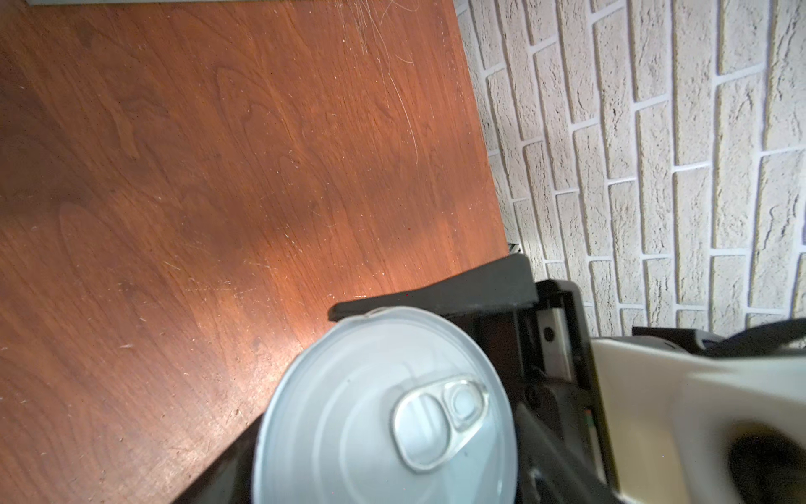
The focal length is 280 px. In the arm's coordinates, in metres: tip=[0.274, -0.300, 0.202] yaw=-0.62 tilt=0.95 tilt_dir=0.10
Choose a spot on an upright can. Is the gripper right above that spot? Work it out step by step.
Upright can: pixel (383, 415)
Where the gripper would land: (217, 351)
Error right in the image: about -0.014 m (measured in the arm's xy plane; from this camera angle, the point appears right of the landing spot)
Error up in the image: about 0.010 m (measured in the arm's xy plane; from this camera angle, the point appears below the landing spot)
Image right, in the arm's axes = (cos(yaw), sin(yaw)) = (cos(-0.62), sin(-0.62)) = (0.814, -0.581)
Image up, in the arm's axes = (-sin(yaw), cos(yaw)) = (0.581, 0.814)
Move = error right * image right + error up * image up = -0.014 * (0.814, -0.581) + 0.010 * (0.581, 0.814) = (-0.006, 0.016) m
Target = tip + move = (0.274, -0.300) + (-0.006, 0.016) = (0.268, -0.284) m
Distance to move = sqrt((-0.006)^2 + 0.016^2) = 0.017 m
Lined up (within 0.02 m)? 0.017 < 0.02, so yes
